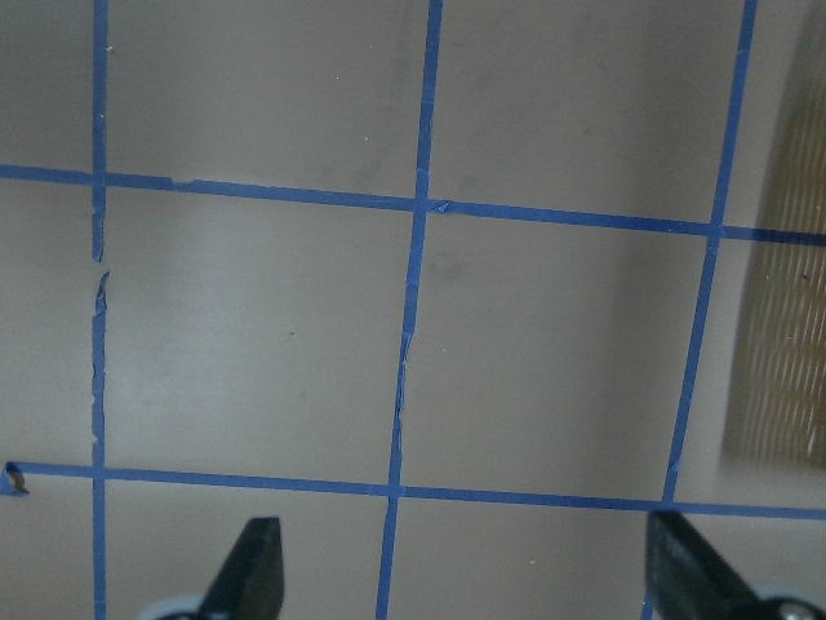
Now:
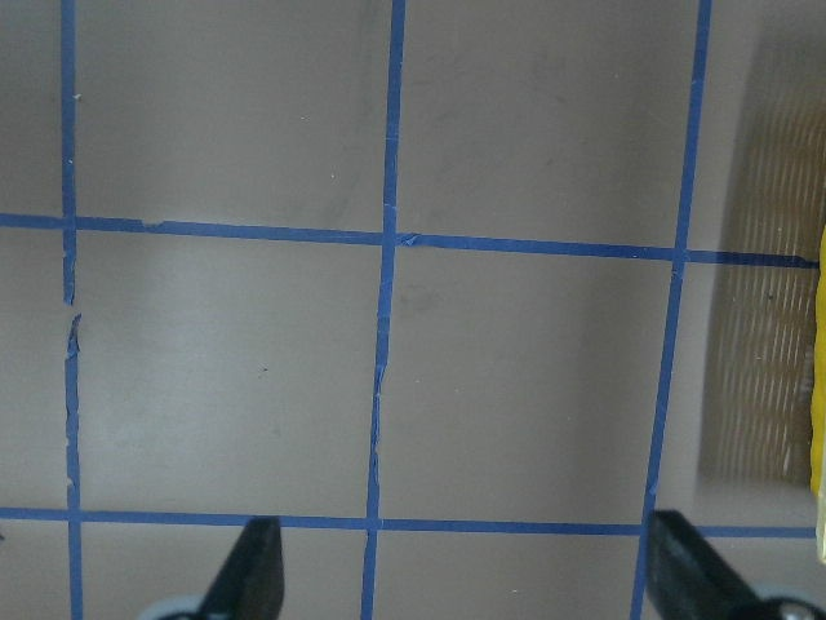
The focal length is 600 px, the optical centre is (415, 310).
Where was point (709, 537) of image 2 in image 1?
[729, 516]
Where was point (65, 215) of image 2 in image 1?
[95, 170]
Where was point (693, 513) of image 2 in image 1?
[714, 493]
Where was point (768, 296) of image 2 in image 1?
[803, 275]
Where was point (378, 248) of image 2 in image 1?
[409, 214]
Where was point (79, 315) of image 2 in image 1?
[107, 273]
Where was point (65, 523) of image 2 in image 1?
[89, 480]
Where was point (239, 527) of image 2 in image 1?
[261, 489]
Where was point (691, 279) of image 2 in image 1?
[725, 256]
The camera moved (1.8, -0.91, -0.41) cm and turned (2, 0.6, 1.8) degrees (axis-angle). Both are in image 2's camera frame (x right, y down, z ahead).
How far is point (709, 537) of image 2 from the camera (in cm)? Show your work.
In image 1: (729, 516)
Lens distortion: small
With the camera's turn undone = (729, 516) rotated by (-2, -0.6, -1.8) degrees = (732, 528)
Parallax in x = 732 - 709 = 23 px
Pixels from centre = 732 - 415 = 317 px
Depth = (focal length · move right - pixels from centre · move ahead) / parallax = (600 · 1.8 - 317 · (-0.41)) / 23 = (1080 - (-129.97)) / 23 = 1209.97 / 23 = 52.6 cm
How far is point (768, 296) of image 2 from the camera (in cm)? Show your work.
In image 1: (803, 275)
Lens distortion: small
With the camera's turn undone = (803, 275) rotated by (-2, -0.6, -1.8) degrees = (793, 284)
Parallax in x = 793 - 768 = 25 px
Pixels from centre = 793 - 415 = 378 px
Depth = (focal length · move right - pixels from centre · move ahead) / parallax = (600 · 1.8 - 378 · (-0.41)) / 25 = (1080 - (-154.98)) / 25 = 1234.98 / 25 = 49.4 cm
